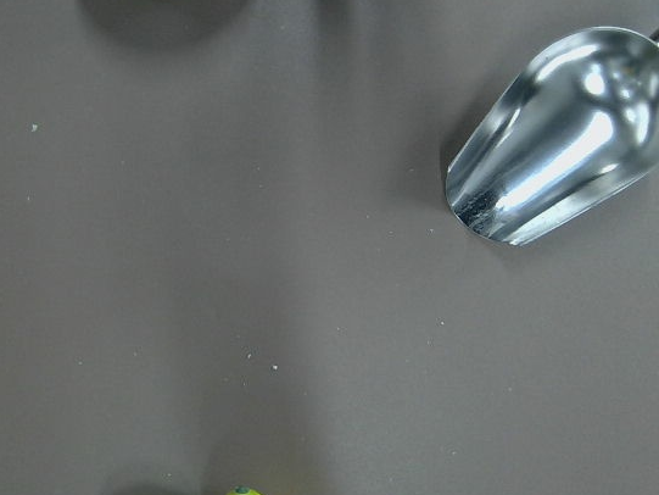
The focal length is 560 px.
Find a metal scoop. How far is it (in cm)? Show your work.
Location: (570, 134)
Edges: (525, 69), (600, 200)
Size in pixels = sqrt((600 - 525)^2 + (200 - 69)^2) = 151 px
Physical size ≈ 9.5 cm
Depth = focal length * physical size / size in pixels = 560 * 9.5 / 151 = 35.2 cm
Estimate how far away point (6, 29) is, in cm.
42.6
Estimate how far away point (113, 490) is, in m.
0.403
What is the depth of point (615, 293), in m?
0.375
